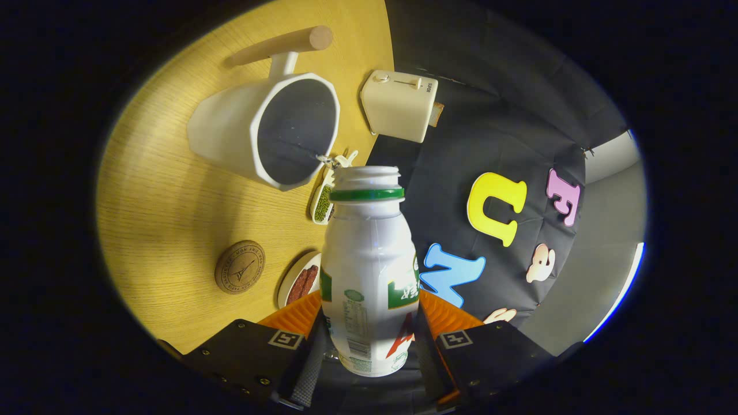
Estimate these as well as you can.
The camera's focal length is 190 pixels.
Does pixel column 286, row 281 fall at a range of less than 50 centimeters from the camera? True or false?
True.
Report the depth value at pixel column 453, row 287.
It's about 74.1 centimeters away.
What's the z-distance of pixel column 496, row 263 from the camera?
Around 72.7 centimeters.
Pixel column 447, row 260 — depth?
That's 73.9 centimeters.
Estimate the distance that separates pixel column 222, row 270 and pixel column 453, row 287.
They're about 84.5 centimeters apart.
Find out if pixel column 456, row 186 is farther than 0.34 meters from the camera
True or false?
True.
